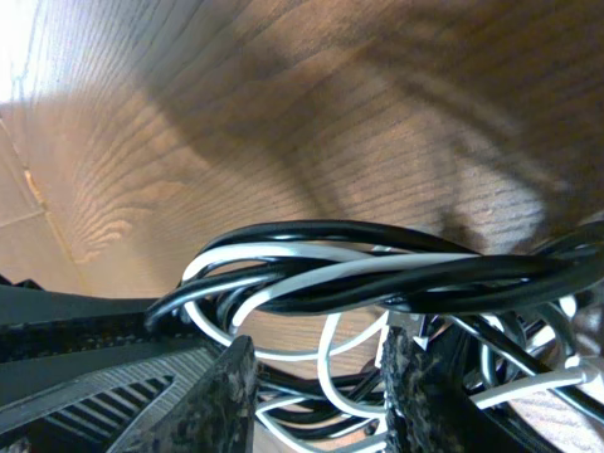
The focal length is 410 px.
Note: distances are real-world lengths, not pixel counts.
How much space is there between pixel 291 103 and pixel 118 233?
36.1 centimetres

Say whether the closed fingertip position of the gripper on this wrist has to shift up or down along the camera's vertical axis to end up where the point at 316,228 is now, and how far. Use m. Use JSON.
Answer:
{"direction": "up", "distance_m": 0.034}

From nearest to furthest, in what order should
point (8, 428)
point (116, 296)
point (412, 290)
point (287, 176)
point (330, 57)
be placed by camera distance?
point (412, 290)
point (8, 428)
point (330, 57)
point (287, 176)
point (116, 296)

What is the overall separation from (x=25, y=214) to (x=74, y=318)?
0.829m

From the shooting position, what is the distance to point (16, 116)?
65.3cm

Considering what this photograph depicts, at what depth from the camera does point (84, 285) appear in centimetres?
82.0

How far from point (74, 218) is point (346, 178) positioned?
58.4 centimetres

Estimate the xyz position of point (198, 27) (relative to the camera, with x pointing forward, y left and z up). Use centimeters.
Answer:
(19.4, 4.9, 9.5)

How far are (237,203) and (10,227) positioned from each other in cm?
76.4

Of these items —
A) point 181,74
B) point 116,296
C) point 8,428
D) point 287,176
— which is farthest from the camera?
point 116,296

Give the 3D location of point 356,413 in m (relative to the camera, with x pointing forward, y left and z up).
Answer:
(0.120, -0.016, -0.055)

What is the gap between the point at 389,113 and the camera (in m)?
0.135

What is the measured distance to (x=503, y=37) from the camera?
0.100 m

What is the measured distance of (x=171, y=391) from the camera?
12.8cm

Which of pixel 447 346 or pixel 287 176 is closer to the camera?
pixel 447 346

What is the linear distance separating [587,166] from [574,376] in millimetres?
52

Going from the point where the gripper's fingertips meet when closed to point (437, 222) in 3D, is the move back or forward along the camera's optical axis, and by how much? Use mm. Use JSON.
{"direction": "forward", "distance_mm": 43}

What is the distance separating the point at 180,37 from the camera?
8.21 inches

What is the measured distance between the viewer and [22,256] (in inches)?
31.20

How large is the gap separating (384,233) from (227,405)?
5.3cm

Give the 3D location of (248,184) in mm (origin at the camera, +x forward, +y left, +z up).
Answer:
(217, 28, 22)

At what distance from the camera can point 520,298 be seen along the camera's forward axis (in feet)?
0.268

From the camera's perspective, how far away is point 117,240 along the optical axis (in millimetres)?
478

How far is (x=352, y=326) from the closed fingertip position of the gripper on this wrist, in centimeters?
10.7

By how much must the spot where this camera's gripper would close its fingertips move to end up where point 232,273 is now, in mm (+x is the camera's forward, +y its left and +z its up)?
(7, 19, 23)

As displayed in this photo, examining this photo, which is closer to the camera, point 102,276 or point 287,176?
point 287,176
